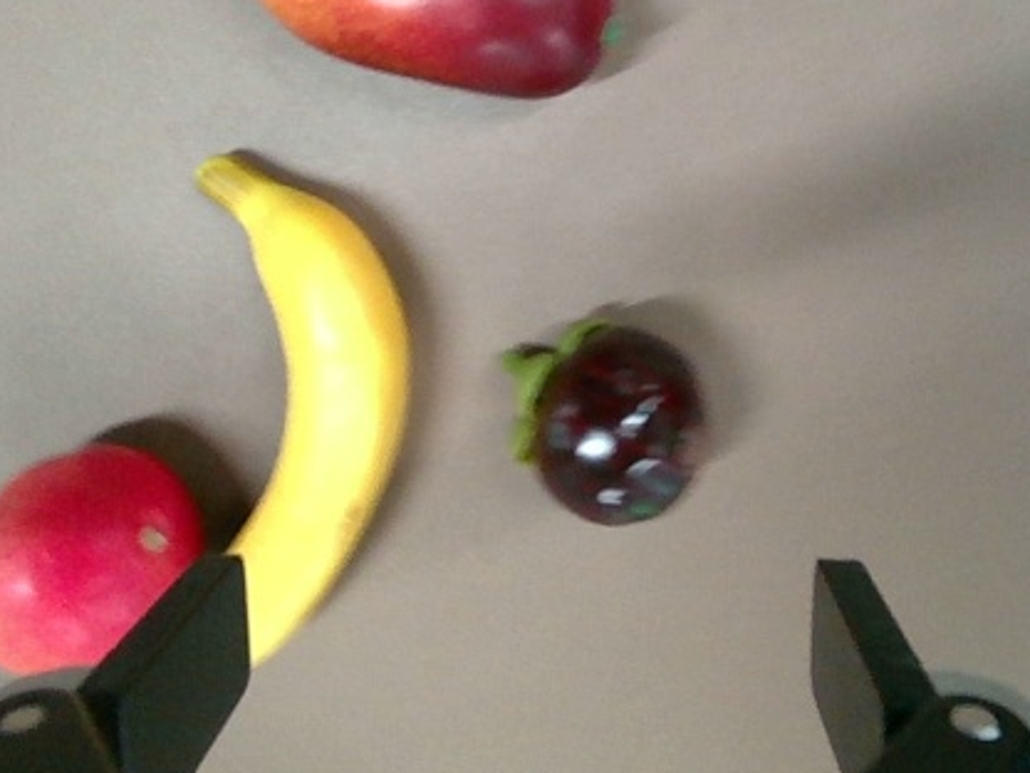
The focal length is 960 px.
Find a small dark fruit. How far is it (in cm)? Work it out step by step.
Location: (607, 402)
Edges: (595, 319), (618, 524)
Apparent size = sqrt((618 - 595)**2 + (524 - 319)**2) = 206 px
Actual size ~ 6.4 cm
Distance from the camera = focal length * actual size / apparent size = 960 * 6.4 / 206 = 29.8 cm
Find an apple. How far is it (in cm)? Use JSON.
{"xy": [90, 533], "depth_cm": 31.2}
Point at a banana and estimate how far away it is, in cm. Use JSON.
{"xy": [325, 278], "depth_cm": 30.9}
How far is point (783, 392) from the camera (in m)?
0.33
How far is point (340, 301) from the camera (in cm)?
30.9
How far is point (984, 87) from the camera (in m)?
0.30
